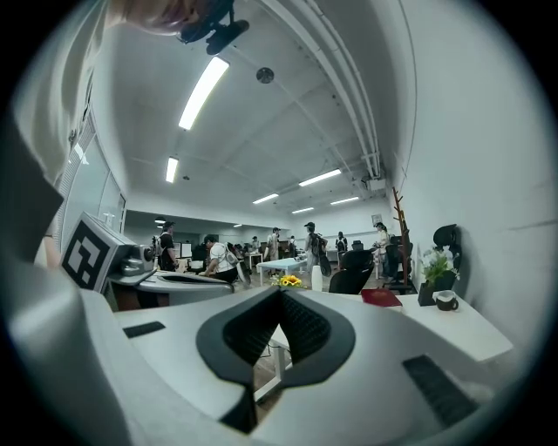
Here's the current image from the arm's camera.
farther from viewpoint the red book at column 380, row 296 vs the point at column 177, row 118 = The point at column 177, row 118
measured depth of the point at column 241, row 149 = 3.4 metres
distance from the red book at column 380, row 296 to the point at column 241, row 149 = 4.0 metres
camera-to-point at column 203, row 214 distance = 4.6 metres
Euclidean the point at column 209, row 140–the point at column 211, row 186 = 2.2 metres
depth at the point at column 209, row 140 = 2.9 metres
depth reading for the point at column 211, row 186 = 4.7 metres
